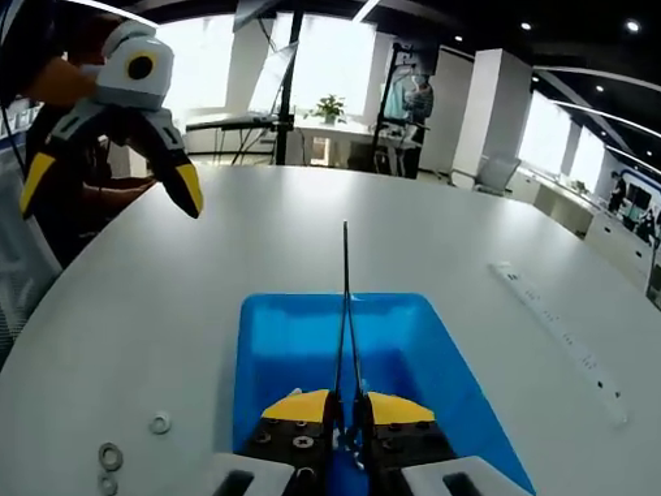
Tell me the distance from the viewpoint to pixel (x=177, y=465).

9.9 cm

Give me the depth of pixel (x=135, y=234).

30.9 cm

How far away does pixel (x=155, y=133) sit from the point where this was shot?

19.2 cm

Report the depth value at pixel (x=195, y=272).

25.8 cm

